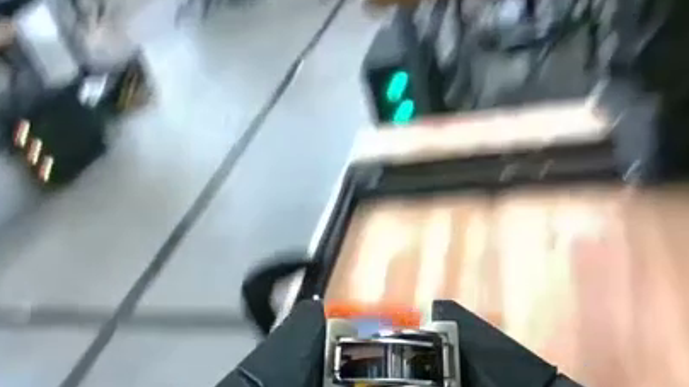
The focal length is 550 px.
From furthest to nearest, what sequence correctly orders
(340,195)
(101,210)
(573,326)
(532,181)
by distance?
(101,210)
(340,195)
(532,181)
(573,326)

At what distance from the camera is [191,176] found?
2.91m

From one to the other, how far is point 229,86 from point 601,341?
376.2 cm

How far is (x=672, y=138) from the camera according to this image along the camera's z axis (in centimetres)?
57.6

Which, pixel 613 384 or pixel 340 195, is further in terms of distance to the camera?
pixel 340 195

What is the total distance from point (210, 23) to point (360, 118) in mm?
3066

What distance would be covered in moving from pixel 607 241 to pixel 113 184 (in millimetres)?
3000

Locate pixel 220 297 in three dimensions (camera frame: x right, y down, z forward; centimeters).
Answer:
(-45.5, 38.3, 199.3)

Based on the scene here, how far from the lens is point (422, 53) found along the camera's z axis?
73.07 inches

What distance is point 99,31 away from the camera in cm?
452.7

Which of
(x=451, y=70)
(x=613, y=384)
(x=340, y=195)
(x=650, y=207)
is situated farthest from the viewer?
(x=451, y=70)

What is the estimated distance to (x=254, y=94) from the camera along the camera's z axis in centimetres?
368.6

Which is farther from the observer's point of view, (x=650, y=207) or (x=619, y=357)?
(x=650, y=207)

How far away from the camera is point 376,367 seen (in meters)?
0.08

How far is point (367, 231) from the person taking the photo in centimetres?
65.9

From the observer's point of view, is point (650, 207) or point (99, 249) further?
point (99, 249)

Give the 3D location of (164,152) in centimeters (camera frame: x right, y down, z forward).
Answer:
(-107.2, -24.0, 328.6)

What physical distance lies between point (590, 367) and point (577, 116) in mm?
393

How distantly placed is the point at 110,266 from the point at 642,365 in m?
2.34

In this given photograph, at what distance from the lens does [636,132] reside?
611 mm

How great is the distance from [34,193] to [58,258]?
94.7 cm

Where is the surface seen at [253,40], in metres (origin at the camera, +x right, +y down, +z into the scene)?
(-0.766, -1.272, 4.712)

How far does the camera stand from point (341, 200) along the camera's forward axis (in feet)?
2.29
